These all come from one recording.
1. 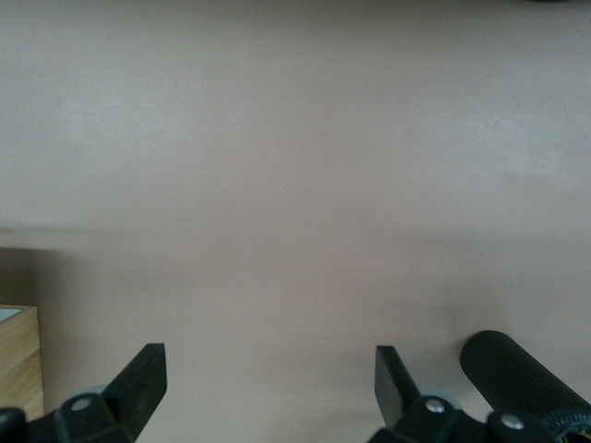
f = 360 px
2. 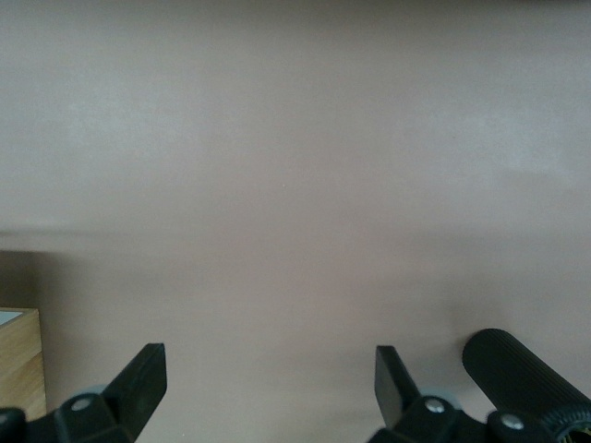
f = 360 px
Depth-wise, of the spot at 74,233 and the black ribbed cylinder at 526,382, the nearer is the black ribbed cylinder at 526,382.
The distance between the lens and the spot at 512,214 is 21.7 inches.
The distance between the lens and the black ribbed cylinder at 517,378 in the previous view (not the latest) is 18.4 inches.
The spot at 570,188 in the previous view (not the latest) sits 21.4 inches from the camera.
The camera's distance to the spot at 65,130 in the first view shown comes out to 20.9 inches.
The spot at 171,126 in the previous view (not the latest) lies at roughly 20.8 inches from the camera.
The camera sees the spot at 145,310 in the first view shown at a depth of 22.8 inches.
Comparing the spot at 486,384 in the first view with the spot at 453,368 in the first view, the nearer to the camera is the spot at 486,384 in the first view.
